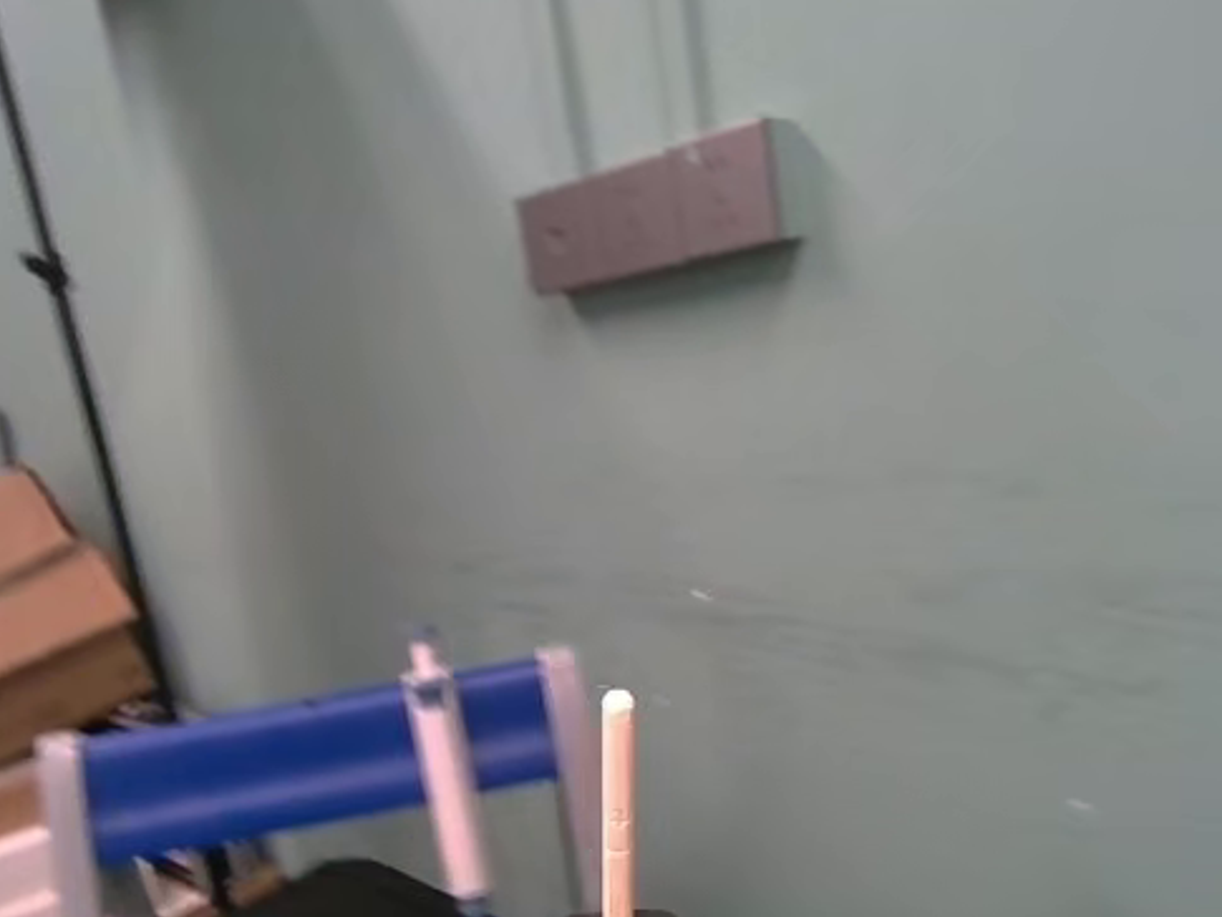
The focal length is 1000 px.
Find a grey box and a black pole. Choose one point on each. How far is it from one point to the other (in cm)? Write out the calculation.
Grey box: pixel (656, 207), depth ≈ 78.4 cm
Black pole: pixel (41, 270), depth ≈ 103.9 cm
Difference across the image ≈ 62.4 cm
Depth difference = 103.9 - 78.4 = 25.5 cm
Straight-line distance = sqrt(difference across the image^2 + depth difference^2) = sqrt(62.4^2 + 25.5^2) = 67.4 cm
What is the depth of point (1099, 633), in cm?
67.9
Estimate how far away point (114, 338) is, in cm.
166.7
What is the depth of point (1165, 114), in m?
0.574
